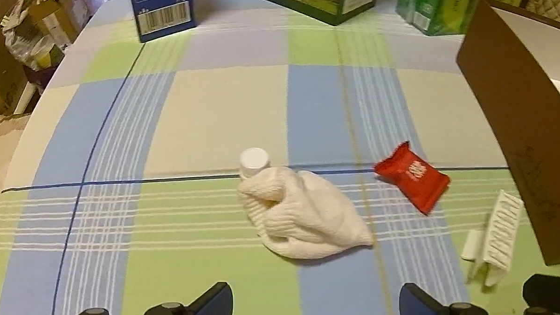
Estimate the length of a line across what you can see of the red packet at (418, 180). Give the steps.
True span ≈ 6.2 cm
Edges: (390, 156), (438, 197)
Span in the image = √((438 − 390)² + (197 − 156)²) = 63 px
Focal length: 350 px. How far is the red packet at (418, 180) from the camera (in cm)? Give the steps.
Depth = focal length × true span ÷ span in the image = 350 × 6.2 ÷ 63 = 34.4 cm
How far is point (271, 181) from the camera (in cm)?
26.3
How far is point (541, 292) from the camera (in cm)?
15.5
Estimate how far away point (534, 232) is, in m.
0.32
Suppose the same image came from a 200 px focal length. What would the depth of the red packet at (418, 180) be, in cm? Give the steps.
Depth = focal length × true span ÷ span in the image = 200 × 6.2 ÷ 63 = 19.7 cm
